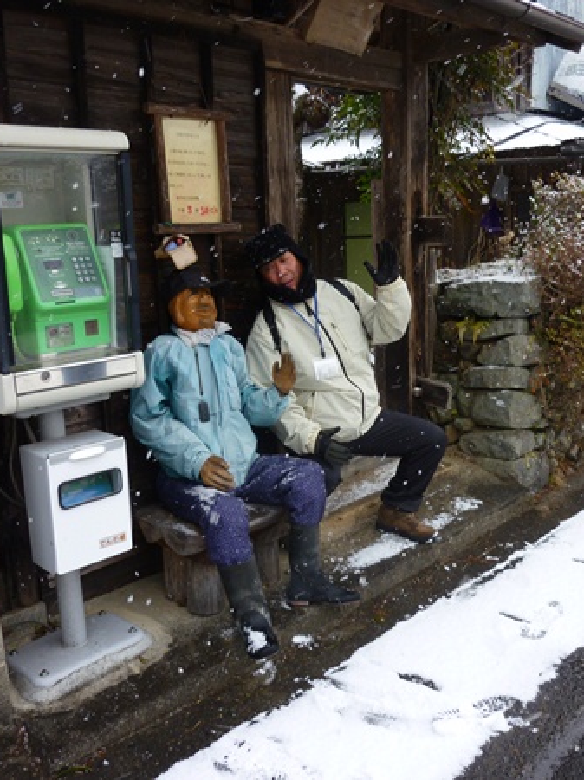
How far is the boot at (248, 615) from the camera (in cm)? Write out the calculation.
Endpoints: (236, 563), (262, 658)
Physical size ~ 34.1 cm
Apparent size = sqrt((262 - 236)**2 + (658 - 563)**2) = 98 px
Focal length ~ 750 px
Depth = focal length * physical size / apparent size = 750 * 34.1 / 98 = 261.0 cm
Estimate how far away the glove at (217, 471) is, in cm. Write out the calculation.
Endpoints: (217, 455), (217, 489)
Physical size ~ 11.3 cm
Apparent size = 489 - 455 = 34 px
Depth = focal length * physical size / apparent size = 750 * 11.3 / 34 = 249.3 cm
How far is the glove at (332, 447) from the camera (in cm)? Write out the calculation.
Endpoints: (333, 427), (333, 467)
Physical size ~ 14.8 cm
Apparent size = 467 - 427 = 40 px
Depth = focal length * physical size / apparent size = 750 * 14.8 / 40 = 277.5 cm
